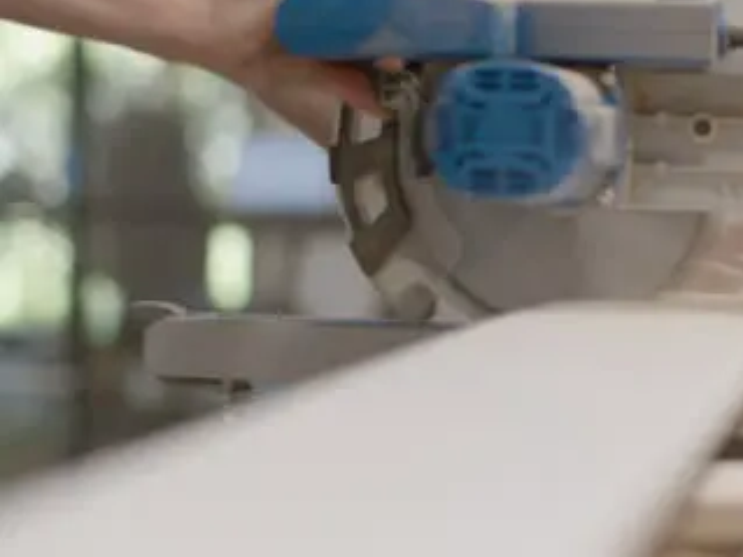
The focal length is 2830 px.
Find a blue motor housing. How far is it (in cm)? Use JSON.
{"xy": [525, 134], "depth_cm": 185.8}
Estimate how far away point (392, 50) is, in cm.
191.3
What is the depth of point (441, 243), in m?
1.958
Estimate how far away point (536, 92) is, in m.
1.848
